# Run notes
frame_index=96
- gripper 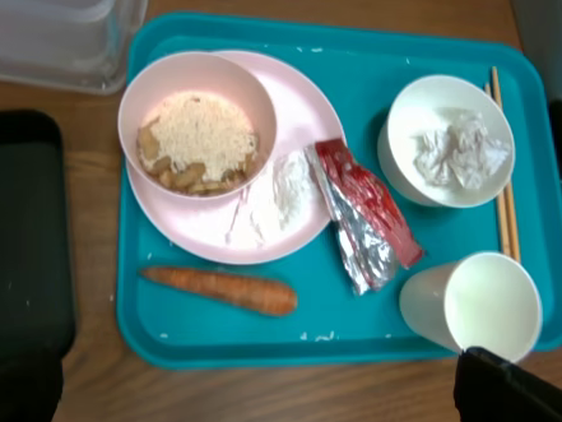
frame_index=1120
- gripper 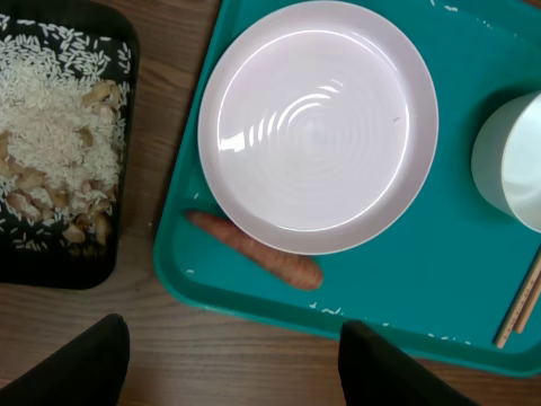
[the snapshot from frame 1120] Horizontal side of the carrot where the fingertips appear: left
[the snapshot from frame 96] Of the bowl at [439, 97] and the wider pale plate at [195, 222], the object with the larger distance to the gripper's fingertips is the bowl.
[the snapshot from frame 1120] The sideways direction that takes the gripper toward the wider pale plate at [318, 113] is right.
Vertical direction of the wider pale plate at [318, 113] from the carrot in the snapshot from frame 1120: up
